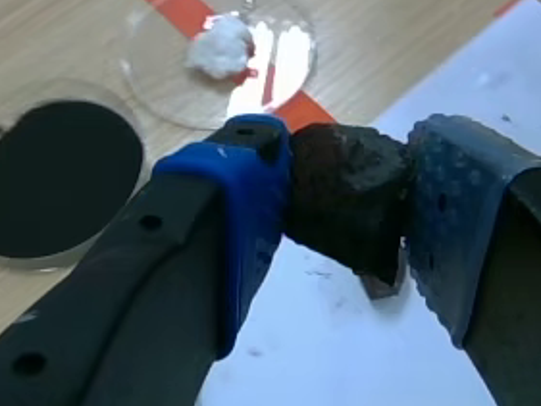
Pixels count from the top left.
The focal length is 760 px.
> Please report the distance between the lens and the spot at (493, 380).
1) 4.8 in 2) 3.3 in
1)
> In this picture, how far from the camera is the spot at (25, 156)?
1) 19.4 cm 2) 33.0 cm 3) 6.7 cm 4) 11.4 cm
2)
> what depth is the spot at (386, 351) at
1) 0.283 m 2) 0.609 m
1)
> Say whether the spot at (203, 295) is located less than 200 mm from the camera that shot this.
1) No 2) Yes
2)
